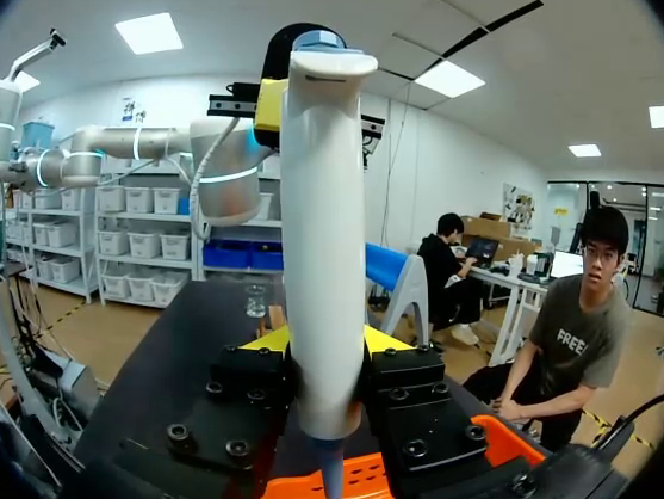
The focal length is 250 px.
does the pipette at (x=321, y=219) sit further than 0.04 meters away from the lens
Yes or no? Yes
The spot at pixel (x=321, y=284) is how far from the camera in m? 0.08 meters
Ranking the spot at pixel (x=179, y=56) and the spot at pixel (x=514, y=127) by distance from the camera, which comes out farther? The spot at pixel (x=514, y=127)
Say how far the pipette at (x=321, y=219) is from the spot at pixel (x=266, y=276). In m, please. 2.50 meters
